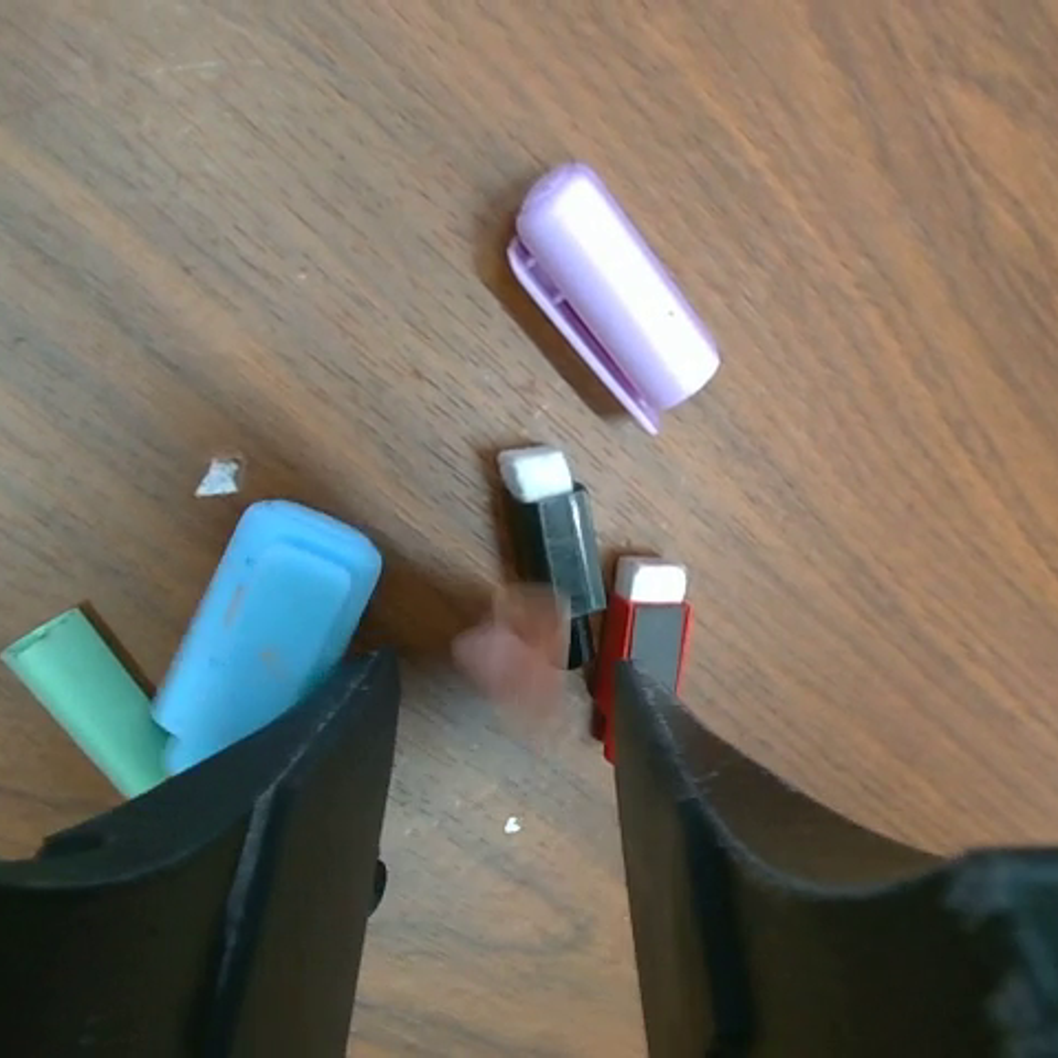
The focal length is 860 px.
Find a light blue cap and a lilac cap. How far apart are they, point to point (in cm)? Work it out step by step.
Light blue cap: pixel (272, 629), depth ≈ 12.7 cm
Lilac cap: pixel (613, 287), depth ≈ 13.4 cm
Difference in the image plane ≈ 7.3 cm
Depth difference = 13.4 - 12.7 = 0.7 cm
Distance = sqrt(difference in the image plane^2 + depth difference^2) = sqrt(7.3^2 + 0.7^2) = 7.3 cm
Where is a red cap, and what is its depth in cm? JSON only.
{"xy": [646, 638], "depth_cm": 15.9}
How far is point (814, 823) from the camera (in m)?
0.079
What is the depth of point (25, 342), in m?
0.127
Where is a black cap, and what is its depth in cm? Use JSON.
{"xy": [563, 541], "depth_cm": 15.0}
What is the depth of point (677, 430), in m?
0.165
